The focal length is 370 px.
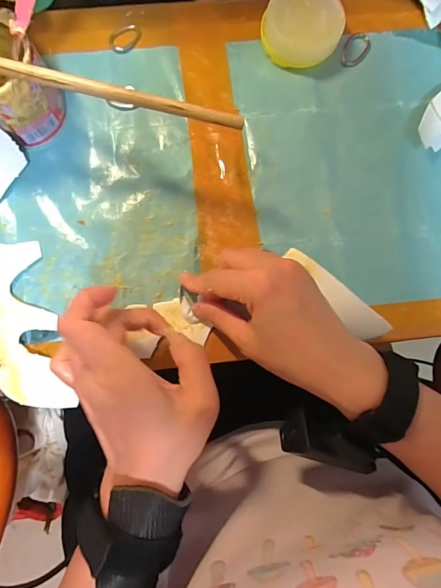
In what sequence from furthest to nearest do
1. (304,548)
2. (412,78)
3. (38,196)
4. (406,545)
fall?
(412,78) → (38,196) → (304,548) → (406,545)

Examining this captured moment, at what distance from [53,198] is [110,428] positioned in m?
0.192

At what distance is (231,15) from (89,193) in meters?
0.202

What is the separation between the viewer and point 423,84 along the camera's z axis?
0.329 metres

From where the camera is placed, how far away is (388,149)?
324 mm

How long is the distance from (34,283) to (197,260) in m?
0.133

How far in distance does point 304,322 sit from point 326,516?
0.137 meters

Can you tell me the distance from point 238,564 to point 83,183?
0.965 ft

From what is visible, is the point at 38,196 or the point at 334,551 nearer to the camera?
the point at 334,551

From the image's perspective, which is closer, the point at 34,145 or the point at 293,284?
the point at 293,284

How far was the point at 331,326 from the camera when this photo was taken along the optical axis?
24.2cm

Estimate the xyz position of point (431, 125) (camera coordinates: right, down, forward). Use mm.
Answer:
(177, -141, 308)

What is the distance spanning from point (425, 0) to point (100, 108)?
0.301m

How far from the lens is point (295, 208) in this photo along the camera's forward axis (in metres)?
0.315

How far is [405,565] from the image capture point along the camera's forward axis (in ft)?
0.589

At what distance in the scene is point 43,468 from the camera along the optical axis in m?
0.454

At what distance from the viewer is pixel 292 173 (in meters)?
0.316

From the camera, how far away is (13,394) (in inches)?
11.08

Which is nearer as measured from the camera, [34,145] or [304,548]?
[304,548]

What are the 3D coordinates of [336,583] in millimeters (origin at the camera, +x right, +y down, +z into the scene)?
(57, 142, 180)

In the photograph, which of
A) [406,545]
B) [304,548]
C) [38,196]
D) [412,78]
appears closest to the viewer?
[406,545]

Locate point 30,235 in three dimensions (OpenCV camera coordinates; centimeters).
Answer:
(-15.5, -4.7, 29.9)

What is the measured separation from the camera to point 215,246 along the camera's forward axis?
307 mm
